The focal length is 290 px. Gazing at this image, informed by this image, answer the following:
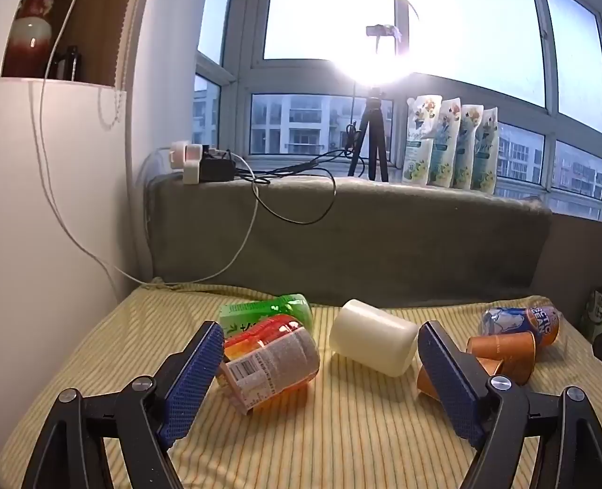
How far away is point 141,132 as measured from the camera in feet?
1.689

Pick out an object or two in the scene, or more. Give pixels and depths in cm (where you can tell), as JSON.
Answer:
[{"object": "tripod light", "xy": [374, 122], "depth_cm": 54.6}, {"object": "orange labelled cup", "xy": [271, 362], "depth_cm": 25.7}, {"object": "striped table", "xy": [355, 446], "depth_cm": 22.3}, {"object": "cream cup", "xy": [373, 344], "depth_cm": 30.5}, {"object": "grey padded ledge", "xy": [351, 235], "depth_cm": 49.5}, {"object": "green cup", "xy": [271, 308]}]

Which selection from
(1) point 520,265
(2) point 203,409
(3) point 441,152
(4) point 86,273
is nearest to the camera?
(2) point 203,409

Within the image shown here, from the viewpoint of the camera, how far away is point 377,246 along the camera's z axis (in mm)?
497

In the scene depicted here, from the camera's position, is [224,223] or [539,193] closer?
[224,223]

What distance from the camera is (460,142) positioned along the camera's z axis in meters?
0.610

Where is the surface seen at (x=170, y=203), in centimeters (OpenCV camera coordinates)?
(-24.6, -7.6, 50.6)

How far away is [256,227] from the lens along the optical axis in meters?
0.500

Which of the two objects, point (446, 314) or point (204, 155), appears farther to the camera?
point (204, 155)

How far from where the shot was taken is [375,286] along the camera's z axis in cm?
51.6

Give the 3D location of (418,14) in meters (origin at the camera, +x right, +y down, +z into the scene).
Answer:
(0.526, -1.085, 0.952)

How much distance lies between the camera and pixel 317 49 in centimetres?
106.3

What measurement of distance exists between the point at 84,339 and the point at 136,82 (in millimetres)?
485

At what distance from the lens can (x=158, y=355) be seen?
0.335 meters

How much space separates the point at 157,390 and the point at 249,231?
0.433 meters

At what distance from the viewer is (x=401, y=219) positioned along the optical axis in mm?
483

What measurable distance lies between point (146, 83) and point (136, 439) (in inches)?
26.03

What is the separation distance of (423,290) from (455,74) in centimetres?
115.0
